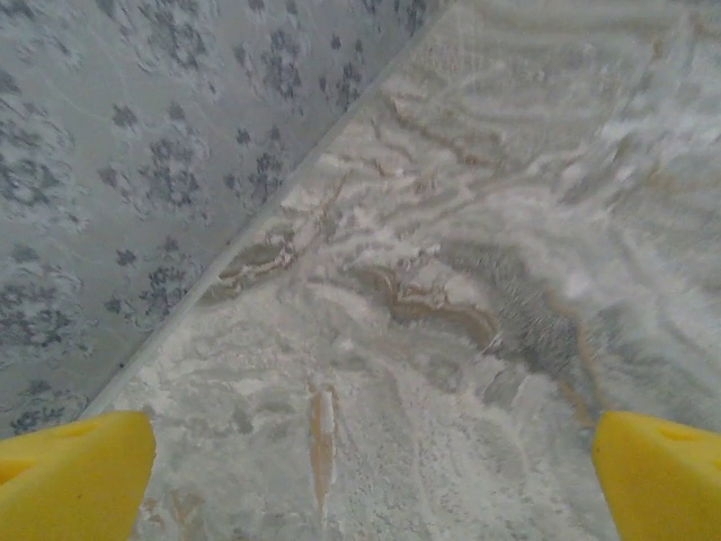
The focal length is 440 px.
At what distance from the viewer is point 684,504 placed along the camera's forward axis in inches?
2.67

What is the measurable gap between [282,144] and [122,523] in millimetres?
300

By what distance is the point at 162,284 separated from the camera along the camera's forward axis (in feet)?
0.996

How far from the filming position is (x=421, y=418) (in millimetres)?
194

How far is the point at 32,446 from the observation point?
7.3 centimetres

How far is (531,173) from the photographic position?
9.88 inches

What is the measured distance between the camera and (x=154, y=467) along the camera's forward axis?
0.212 m

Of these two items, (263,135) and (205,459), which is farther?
(263,135)

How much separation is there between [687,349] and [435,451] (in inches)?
4.46

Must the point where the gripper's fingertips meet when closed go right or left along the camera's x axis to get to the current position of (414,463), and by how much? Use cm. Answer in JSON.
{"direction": "right", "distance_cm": 1.9}

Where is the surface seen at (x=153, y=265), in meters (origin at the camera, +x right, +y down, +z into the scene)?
(-0.140, -0.004, 0.290)

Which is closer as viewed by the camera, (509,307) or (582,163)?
(509,307)

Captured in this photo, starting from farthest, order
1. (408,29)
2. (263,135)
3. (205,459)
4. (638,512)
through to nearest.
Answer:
(408,29) → (263,135) → (205,459) → (638,512)

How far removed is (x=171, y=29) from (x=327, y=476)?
0.802 feet

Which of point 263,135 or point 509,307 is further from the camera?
point 263,135

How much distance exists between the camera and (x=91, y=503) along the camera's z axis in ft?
0.246

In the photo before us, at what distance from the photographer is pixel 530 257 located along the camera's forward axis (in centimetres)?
22.3

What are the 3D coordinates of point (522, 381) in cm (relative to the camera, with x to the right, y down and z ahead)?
(6.8, 4.8, 19.2)

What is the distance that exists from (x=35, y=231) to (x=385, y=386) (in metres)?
0.194

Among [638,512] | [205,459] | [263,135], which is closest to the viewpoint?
[638,512]

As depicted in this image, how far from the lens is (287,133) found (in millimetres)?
344

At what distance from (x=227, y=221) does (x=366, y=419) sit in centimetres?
19.5

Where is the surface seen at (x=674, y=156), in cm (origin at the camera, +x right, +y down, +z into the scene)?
(16.5, -6.2, 23.4)

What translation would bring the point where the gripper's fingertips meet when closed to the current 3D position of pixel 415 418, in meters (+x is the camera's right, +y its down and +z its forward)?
(0.020, 0.030, 0.102)

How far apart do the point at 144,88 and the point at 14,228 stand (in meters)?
0.098

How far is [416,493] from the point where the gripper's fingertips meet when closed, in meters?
0.104

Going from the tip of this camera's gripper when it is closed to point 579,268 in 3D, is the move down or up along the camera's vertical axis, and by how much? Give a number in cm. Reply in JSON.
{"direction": "up", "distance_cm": 3.6}
